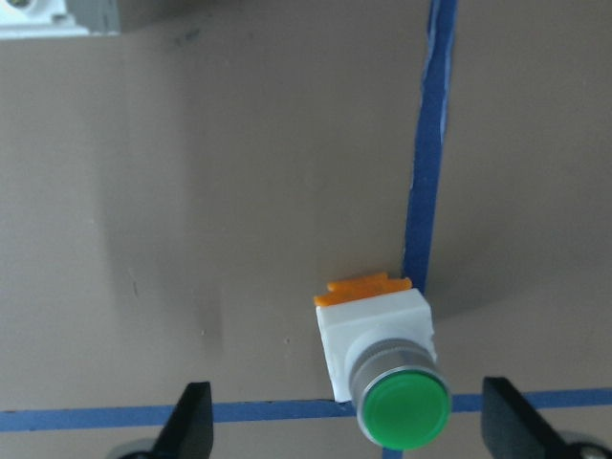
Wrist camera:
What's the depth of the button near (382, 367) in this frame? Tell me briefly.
That's 4.8 inches.
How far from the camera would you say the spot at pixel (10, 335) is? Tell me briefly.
6.5 inches or so.
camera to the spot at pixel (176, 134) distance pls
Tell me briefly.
Roughly 6.0 inches.
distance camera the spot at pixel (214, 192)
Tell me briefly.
It's 6.3 inches away.
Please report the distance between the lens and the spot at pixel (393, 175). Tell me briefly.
About 6.5 inches from the camera.
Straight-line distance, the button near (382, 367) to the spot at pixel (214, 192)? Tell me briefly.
~3.3 inches
